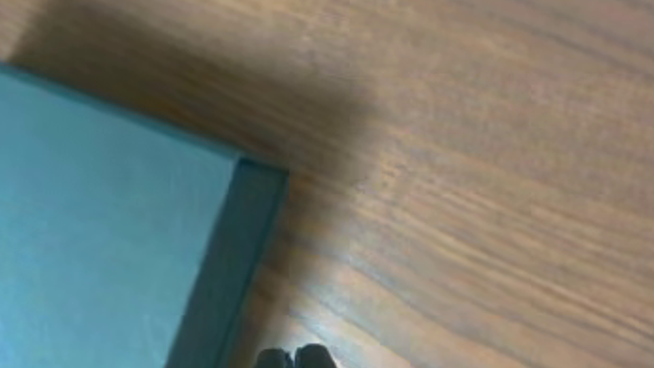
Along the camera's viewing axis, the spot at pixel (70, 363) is 26.3 cm out.
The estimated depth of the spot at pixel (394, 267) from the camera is 31.7 cm.
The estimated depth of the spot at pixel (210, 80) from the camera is 34.4 cm.
